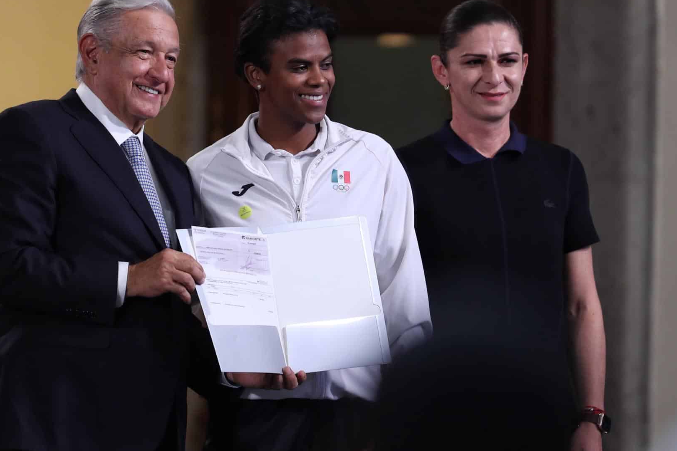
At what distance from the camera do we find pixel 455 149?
5228mm

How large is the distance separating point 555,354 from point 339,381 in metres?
0.50

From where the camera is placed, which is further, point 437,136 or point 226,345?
point 437,136

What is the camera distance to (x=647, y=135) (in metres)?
9.72

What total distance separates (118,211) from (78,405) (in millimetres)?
410

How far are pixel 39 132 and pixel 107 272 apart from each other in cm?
31

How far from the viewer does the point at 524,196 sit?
5.10 m

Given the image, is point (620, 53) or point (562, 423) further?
point (620, 53)

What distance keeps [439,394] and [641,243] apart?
7805 mm

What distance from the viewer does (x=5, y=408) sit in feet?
12.4

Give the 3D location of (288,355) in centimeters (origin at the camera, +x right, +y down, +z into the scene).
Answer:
(-11, 28, 428)

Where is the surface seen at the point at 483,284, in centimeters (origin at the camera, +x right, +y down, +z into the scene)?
(37, 15, 497)

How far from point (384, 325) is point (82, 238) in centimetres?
80

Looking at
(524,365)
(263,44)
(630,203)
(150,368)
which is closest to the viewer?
(524,365)

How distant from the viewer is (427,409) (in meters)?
2.05

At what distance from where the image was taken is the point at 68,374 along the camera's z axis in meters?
3.86

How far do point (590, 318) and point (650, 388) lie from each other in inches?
179

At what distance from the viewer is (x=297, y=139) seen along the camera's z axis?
15.8 feet

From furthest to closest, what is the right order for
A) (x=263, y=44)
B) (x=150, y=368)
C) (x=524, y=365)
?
(x=263, y=44) → (x=150, y=368) → (x=524, y=365)

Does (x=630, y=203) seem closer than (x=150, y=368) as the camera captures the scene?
No

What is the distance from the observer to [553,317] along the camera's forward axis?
4981 mm

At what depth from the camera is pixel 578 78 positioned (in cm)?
1031

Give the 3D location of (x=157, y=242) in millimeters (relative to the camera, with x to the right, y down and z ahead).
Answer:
(-378, 36, 4108)
